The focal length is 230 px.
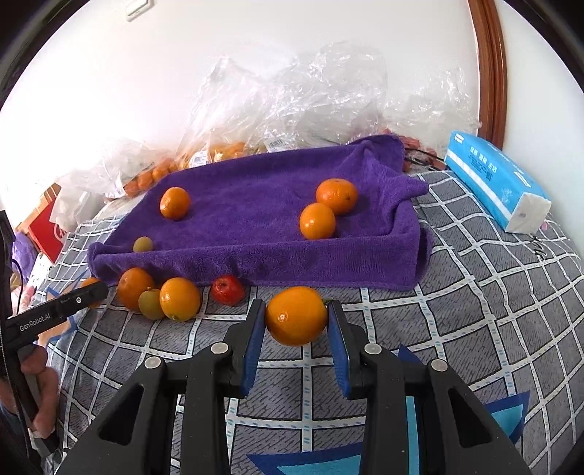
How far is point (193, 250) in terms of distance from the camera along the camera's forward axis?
162mm

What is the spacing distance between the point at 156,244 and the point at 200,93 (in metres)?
0.297

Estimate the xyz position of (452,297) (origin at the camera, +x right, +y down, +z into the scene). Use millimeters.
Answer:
(111, 34, 129)

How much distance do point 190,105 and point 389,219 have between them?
1.592 feet

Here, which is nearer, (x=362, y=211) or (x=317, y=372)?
(x=317, y=372)

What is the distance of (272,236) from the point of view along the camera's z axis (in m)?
0.211

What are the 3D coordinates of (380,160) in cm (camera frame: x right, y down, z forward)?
(11.6, -12.2, 27.8)

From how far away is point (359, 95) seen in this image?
0.248m

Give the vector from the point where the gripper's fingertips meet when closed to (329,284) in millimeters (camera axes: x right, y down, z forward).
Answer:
(23, -11, 31)

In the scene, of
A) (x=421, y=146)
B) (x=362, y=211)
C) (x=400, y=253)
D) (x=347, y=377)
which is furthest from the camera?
(x=421, y=146)

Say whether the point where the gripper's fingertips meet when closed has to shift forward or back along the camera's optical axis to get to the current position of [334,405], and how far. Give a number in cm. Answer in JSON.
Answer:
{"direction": "back", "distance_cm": 2.8}

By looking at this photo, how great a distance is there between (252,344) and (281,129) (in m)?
0.323

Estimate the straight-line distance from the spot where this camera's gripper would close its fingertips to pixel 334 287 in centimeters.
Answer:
4.3

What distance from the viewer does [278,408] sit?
103 millimetres

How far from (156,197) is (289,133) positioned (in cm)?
22.4

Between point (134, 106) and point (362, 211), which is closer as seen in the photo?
point (362, 211)

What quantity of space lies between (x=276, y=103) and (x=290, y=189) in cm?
18.1

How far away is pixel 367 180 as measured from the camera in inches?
9.89

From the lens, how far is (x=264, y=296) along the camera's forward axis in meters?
0.167

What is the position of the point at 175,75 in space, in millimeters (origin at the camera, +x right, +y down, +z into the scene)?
(-274, -393, 338)

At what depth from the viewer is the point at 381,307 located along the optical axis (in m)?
0.144

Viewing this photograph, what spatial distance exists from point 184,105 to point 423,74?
1.738ft

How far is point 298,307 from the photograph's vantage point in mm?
107

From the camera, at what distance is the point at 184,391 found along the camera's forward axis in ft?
0.207

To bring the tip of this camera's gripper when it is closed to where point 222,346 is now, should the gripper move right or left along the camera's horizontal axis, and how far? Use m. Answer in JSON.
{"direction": "left", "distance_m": 0.029}

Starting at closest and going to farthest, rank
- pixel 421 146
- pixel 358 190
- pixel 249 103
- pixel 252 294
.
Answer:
pixel 252 294
pixel 358 190
pixel 421 146
pixel 249 103
